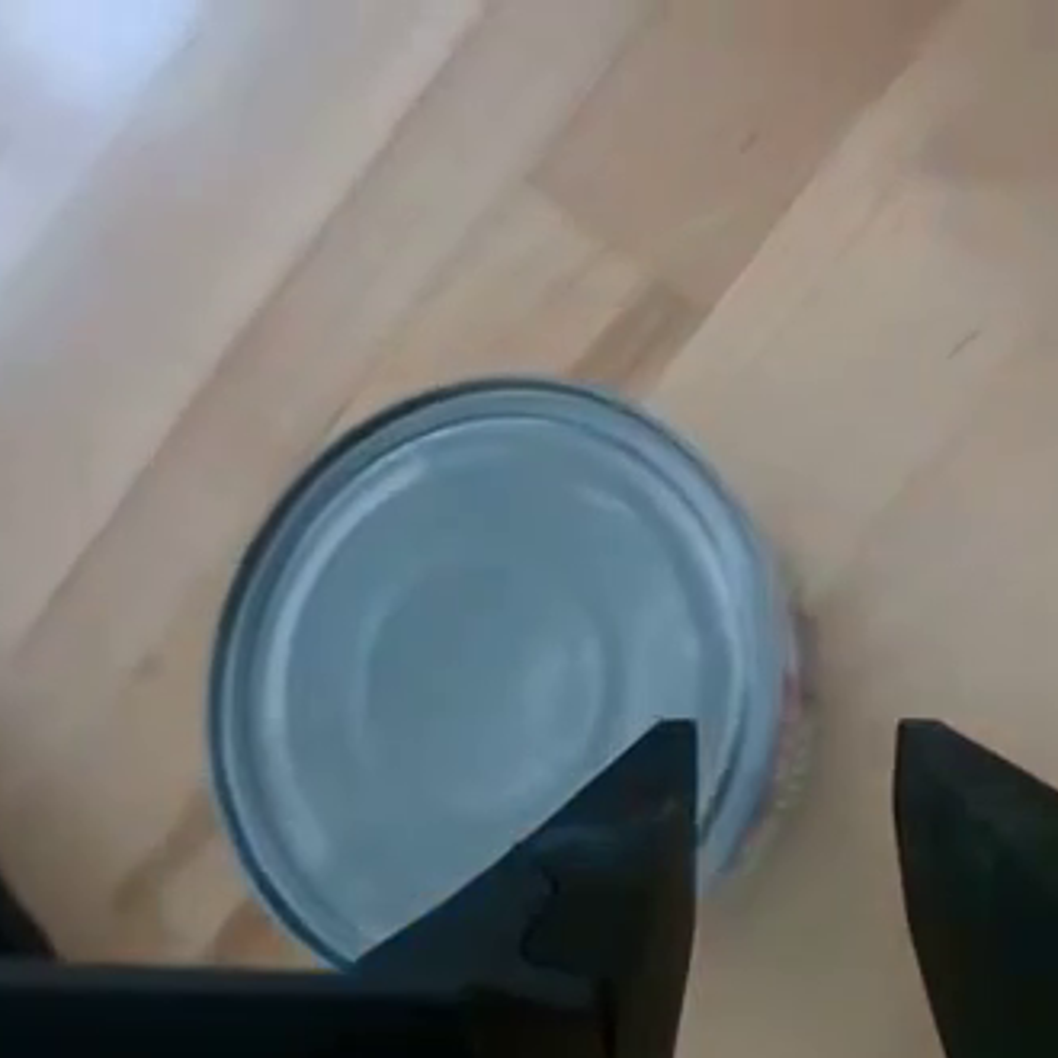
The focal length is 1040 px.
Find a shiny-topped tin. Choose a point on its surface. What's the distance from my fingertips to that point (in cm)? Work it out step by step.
Where the fingertips would meet: at (768, 769), depth ≈ 11.0 cm
Shiny-topped tin: at (511, 591), depth ≈ 12.8 cm
Ahead = object depth − fingertip depth = 12.8 − 11.0 = 1.8 cm
Right of the fingertips ≈ -3.0 cm
Down from the fingertips ≈ -1.9 cm
Total distance = √(ahead² + right² + down²) = √(1.8² + (-3.0)² + (-1.9)²) = 4.0 cm
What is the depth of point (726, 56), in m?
0.172
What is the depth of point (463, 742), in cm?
12.7
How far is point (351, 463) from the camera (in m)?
0.132
